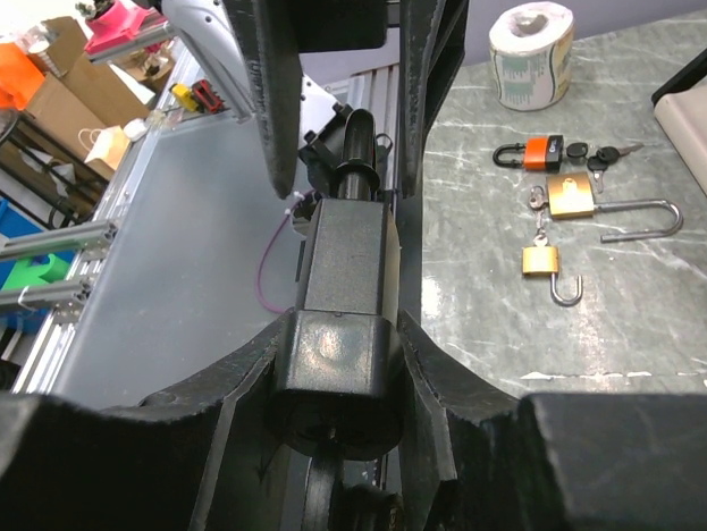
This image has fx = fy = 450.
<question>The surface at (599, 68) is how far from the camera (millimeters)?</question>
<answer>About 604 millimeters from the camera.</answer>
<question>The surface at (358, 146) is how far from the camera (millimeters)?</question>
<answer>About 128 millimeters from the camera.</answer>
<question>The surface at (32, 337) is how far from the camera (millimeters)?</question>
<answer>About 2148 millimeters from the camera.</answer>
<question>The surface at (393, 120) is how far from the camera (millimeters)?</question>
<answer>About 692 millimeters from the camera.</answer>
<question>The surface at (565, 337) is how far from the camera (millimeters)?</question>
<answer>About 438 millimeters from the camera.</answer>
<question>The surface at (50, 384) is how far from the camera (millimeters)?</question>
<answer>About 661 millimeters from the camera.</answer>
